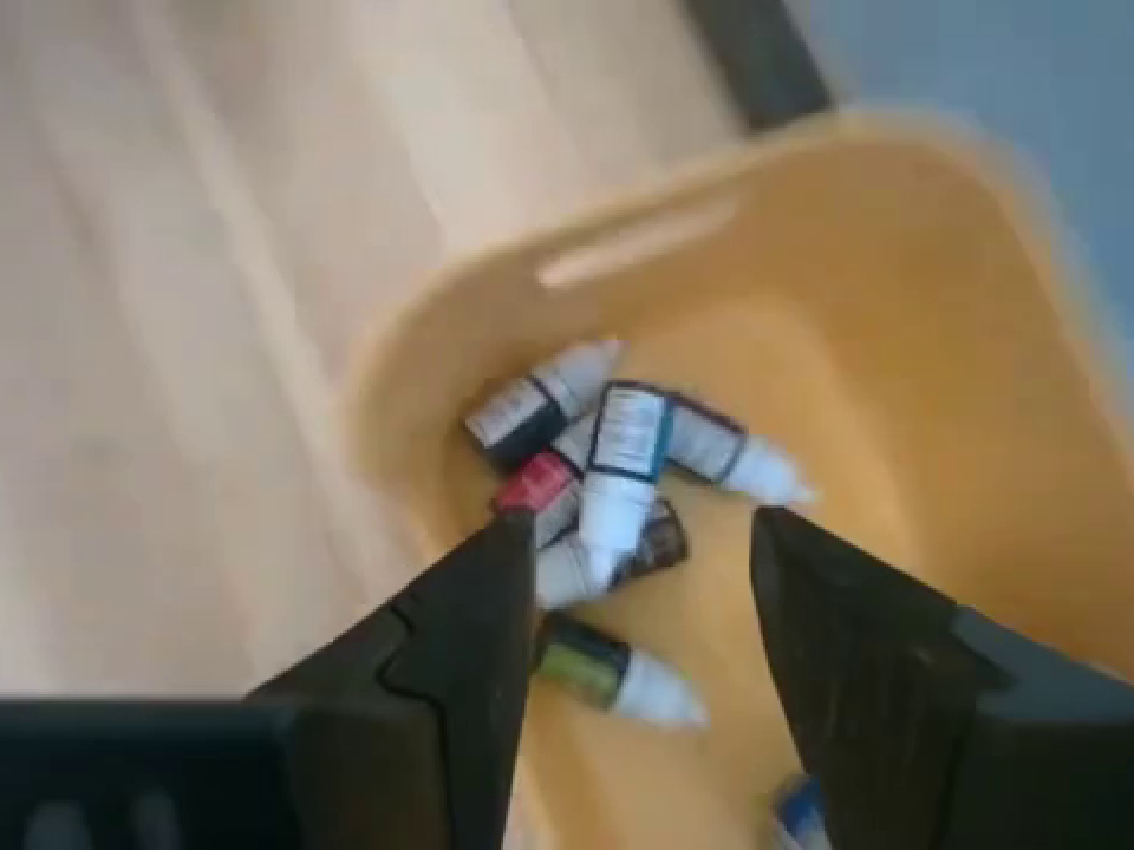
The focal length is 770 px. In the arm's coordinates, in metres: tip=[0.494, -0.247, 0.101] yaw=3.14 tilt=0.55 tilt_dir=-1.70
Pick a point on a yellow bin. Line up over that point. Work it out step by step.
Yellow bin: pixel (825, 286)
Where the gripper would land: (577, 561)
Error right in the picture ≈ 0.067 m
Error up in the picture ≈ 0.073 m
Picture right, in the arm's axes = (cos(yaw), sin(yaw)) = (cos(3.14), sin(3.14)) = (-1.000, 0.002)
Picture up, in the arm's axes = (-sin(yaw), cos(yaw)) = (-0.002, -1.000)
Move = error right * picture right + error up * picture up = 0.067 * (-1.000, 0.002) + 0.073 * (-0.002, -1.000) = (-0.067, -0.073) m
Goal = tip + move = (0.494, -0.247) + (-0.067, -0.073) = (0.427, -0.320) m
Distance to move = sqrt((-0.067)^2 + (-0.073)^2) = 0.099 m
Lined up already (within 0.02 m)? 0.099 >= 0.02, so no
